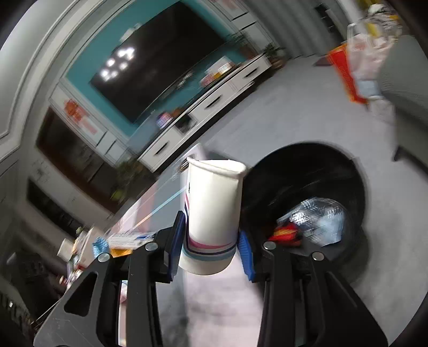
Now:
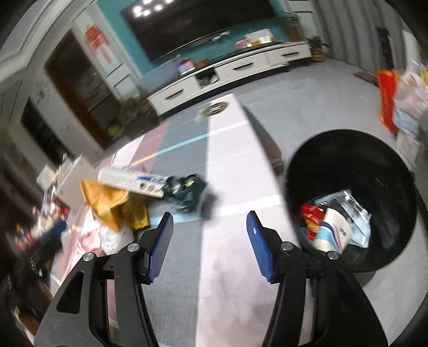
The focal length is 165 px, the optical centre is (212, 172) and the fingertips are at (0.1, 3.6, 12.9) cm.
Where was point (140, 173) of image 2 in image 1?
[139, 234]
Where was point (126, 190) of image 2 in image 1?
[130, 249]
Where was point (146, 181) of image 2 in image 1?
[143, 238]
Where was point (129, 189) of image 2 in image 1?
[132, 247]
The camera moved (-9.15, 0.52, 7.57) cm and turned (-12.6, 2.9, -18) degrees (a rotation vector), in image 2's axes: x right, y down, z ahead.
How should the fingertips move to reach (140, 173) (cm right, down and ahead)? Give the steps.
Same point in image 1: (139, 234)
Lens distortion: too large to triangulate
Depth by eye ≈ 29.3 cm
Right of the camera ≈ -13.5 cm
Down from the camera ≈ 0.2 cm
Offset = (right, down, depth) - fingertips = (-13.5, 0.2, 29.3) - (0.1, 3.6, 12.9) = (-13.6, -3.4, 16.4) cm
Between the fingers? no
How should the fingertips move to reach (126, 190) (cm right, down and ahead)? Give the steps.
Same point in image 1: (130, 249)
Lens distortion: too large to triangulate
Depth by eye ≈ 26.1 cm
Right of the camera ≈ -15.0 cm
Down from the camera ≈ 3.1 cm
Offset = (right, down, depth) - fingertips = (-15.0, 3.1, 26.1) - (0.1, 3.6, 12.9) = (-15.1, -0.5, 13.2) cm
Between the fingers? no
